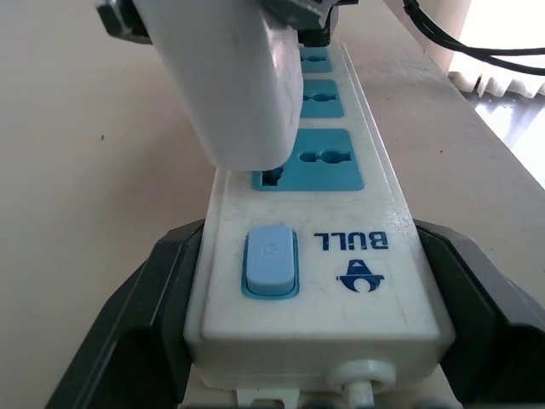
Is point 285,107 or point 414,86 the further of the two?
point 414,86

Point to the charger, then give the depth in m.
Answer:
[231,77], 0.066 m

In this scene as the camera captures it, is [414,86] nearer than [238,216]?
No

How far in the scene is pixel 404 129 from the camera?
18.0cm

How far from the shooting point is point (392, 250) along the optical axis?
3.22 inches

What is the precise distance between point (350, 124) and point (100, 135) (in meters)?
0.124

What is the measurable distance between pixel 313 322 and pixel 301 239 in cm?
2.2

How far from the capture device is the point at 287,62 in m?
0.076

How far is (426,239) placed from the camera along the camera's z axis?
0.277 feet

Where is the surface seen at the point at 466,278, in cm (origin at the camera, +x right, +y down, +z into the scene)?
(3.9, 1.5, 6.7)

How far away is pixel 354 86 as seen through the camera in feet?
0.483

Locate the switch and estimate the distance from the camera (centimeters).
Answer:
(271,261), 7.7 centimeters

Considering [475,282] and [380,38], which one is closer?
[475,282]

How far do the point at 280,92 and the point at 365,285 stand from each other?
0.154ft

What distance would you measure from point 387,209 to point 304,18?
0.175ft

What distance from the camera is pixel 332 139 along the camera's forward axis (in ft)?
0.380

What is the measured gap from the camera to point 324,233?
86 millimetres

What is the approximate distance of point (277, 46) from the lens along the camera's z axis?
2.64 inches

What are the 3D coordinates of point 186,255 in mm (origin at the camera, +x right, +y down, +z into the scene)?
(-20, 11, 77)
